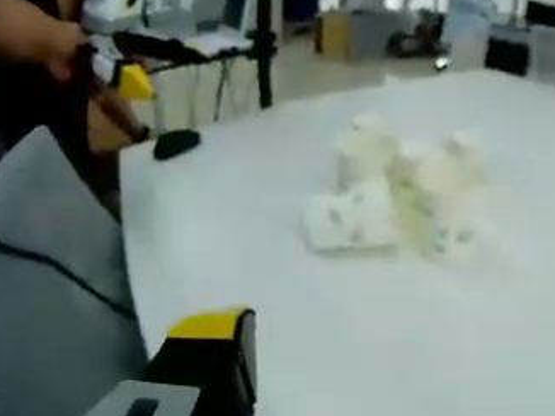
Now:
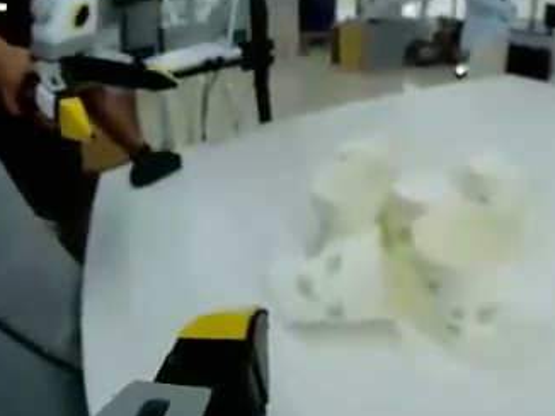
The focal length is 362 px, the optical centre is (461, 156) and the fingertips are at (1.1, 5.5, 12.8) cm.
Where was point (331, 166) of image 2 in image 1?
[346, 134]
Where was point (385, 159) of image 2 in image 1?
[388, 133]
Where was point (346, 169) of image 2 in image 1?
[360, 136]
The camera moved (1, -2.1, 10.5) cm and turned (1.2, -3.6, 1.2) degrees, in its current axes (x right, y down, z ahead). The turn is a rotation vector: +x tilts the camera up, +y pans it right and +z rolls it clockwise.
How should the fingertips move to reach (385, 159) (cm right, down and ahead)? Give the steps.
In image 1: (388, 133)
Lens distortion: small
With the camera's turn undone = (388, 133) rotated by (-1.2, 3.6, -1.2) degrees = (411, 142)
Parallax in x = 411 - 385 = 26 px
Pixels from centre = 411 - 461 = -50 px
Depth = (focal length · move right - pixels from centre · move ahead) / parallax = (362 · 1 - (-50) · 10.5) / 26 = (362 - (-525)) / 26 = 887 / 26 = 34.1 cm
Right of the camera = (x - centre x) · depth / focal length = (385 - 461) · 34.1 / 362 = -7.2 cm
Down from the camera = (y - centre y) · depth / focal length = (159 - 156) · 34.1 / 362 = 0.3 cm
From the fingertips = (right, down, depth) - fingertips = (-7.2, 0.3, 34.1) - (1.1, 5.5, 12.8) = (-8.3, -5.2, 21.3) cm
Is that point where the fingertips would close? no
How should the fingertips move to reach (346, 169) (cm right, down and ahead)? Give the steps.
In image 1: (360, 136)
Lens distortion: small
With the camera's turn undone = (360, 136) rotated by (-1.2, 3.6, -1.2) degrees = (384, 146)
Parallax in x = 384 - 346 = 38 px
Pixels from centre = 384 - 461 = -77 px
Depth = (focal length · move right - pixels from centre · move ahead) / parallax = (362 · 1 - (-77) · 10.5) / 38 = (362 - (-808.5)) / 38 = 1170.5 / 38 = 30.8 cm
Right of the camera ≈ -10.2 cm
Down from the camera ≈ 1.1 cm
From the fingertips = (right, down, depth) - fingertips = (-10.2, 1.1, 30.8) - (1.1, 5.5, 12.8) = (-11.3, -4.4, 18.0) cm
Is that point where the fingertips would close? no
